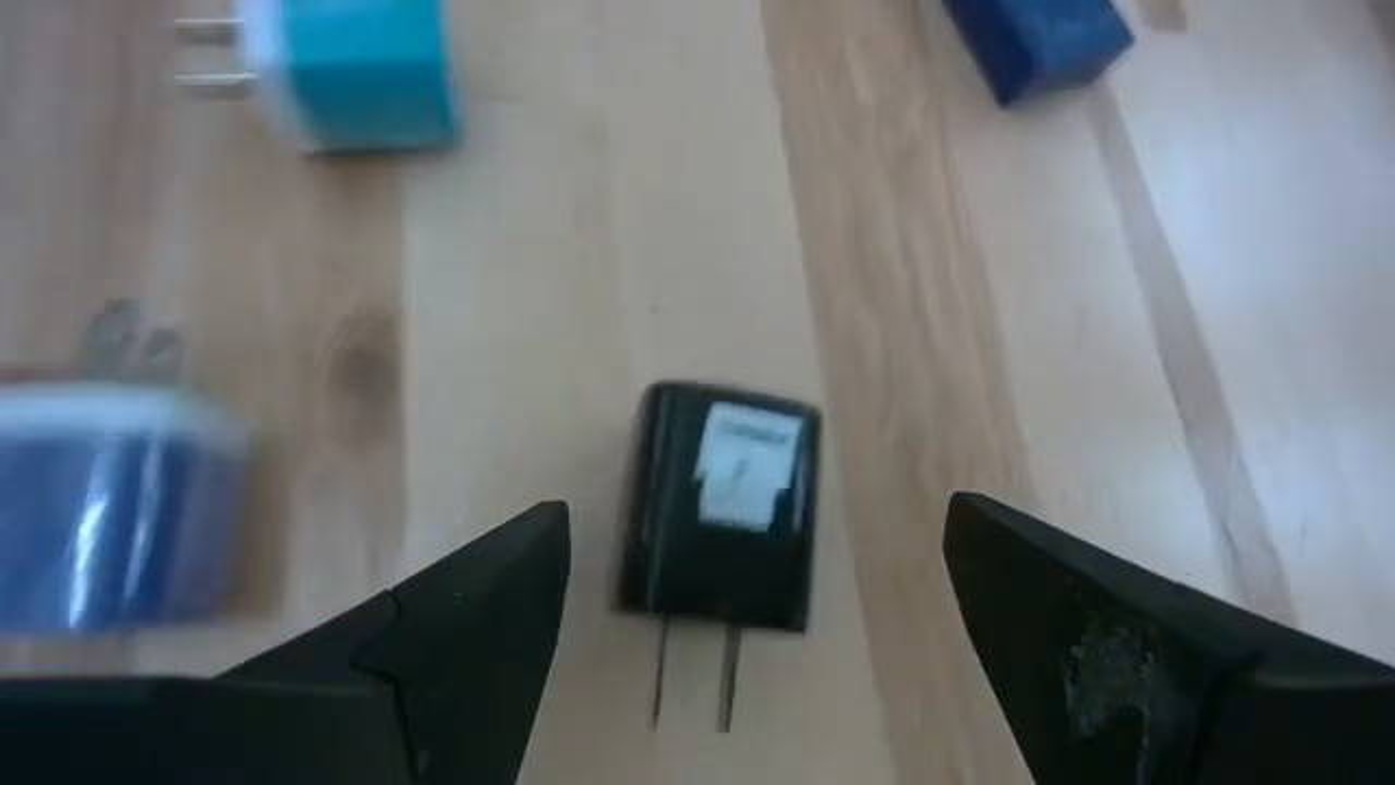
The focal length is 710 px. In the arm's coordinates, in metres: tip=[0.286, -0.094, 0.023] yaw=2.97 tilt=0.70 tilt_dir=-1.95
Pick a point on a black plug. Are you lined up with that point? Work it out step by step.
Black plug: pixel (724, 502)
Going straight down, the gripper lands at: (762, 525)
Gap right in the image ≈ -0.007 m
Gap up in the image ≈ 0.003 m
Image right, in the arm's axes = (cos(yaw), sin(yaw)) = (cos(2.97), sin(2.97)) = (-0.985, 0.171)
Image up, in the arm's axes = (-sin(yaw), cos(yaw)) = (-0.171, -0.985)
Move = gap right · image right + gap up · image up = -0.007 · (-0.985, 0.171) + 0.003 · (-0.171, -0.985) = (0.006, -0.004) m
Goal = tip + move = (0.286, -0.094) + (0.006, -0.004) = (0.292, -0.098) m
Distance to move = √(0.006² + (-0.004)²) = 0.007 m
Lined up (within 0.02 m)? 0.007 < 0.02, so yes
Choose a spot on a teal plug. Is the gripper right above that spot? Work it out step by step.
Teal plug: pixel (358, 64)
Going straight down, the gripper lands at: (762, 525)
Gap right in the image ≈ -0.073 m
Gap up in the image ≈ 0.082 m
Image right, in the arm's axes = (cos(yaw), sin(yaw)) = (cos(2.97), sin(2.97)) = (-0.985, 0.171)
Image up, in the arm's axes = (-sin(yaw), cos(yaw)) = (-0.171, -0.985)
Move = gap right · image right + gap up · image up = -0.073 · (-0.985, 0.171) + 0.082 · (-0.171, -0.985) = (0.058, -0.093) m
Goal = tip + move = (0.286, -0.094) + (0.058, -0.093) = (0.344, -0.187) m
Distance to move = √(0.058² + (-0.093)²) = 0.110 m
Lined up (within 0.02 m)? 0.110 ≥ 0.02, so no
